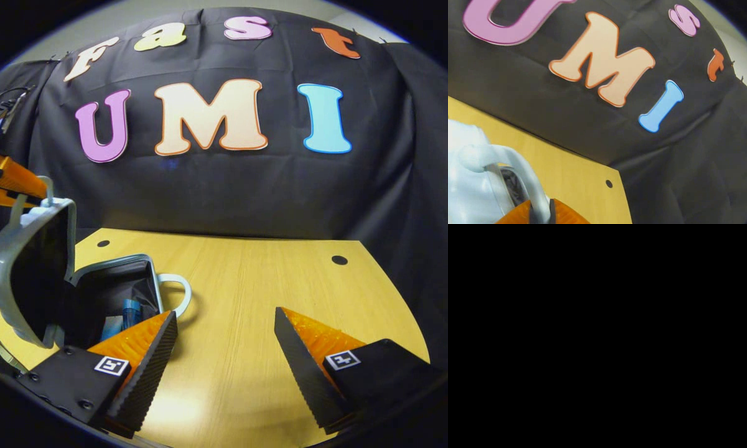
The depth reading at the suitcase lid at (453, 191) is 8.4 cm.
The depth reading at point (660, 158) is 95.2 cm.
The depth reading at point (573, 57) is 47.9 cm.
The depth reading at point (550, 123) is 62.2 cm.
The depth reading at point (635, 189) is 93.1 cm.
